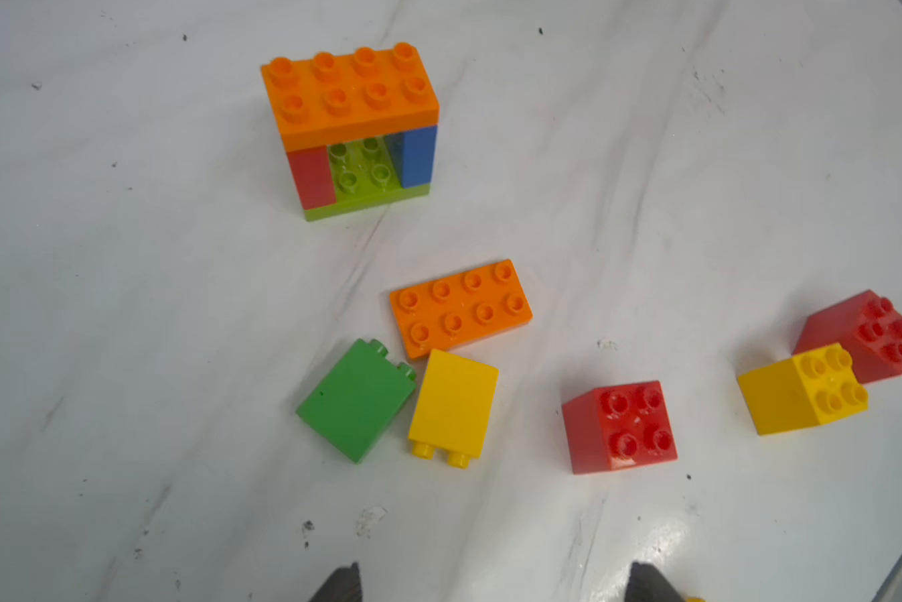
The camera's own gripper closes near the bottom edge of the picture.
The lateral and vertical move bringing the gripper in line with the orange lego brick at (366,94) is 0.051 m left and 0.088 m up.
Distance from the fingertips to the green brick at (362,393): 0.111 m.
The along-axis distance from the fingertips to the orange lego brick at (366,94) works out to 0.134 m.
